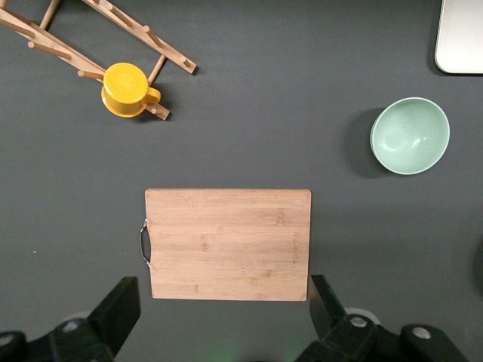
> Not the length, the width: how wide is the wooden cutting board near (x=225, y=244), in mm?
Looks like 323 mm.
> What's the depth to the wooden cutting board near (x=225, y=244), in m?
I'd estimate 0.60 m.
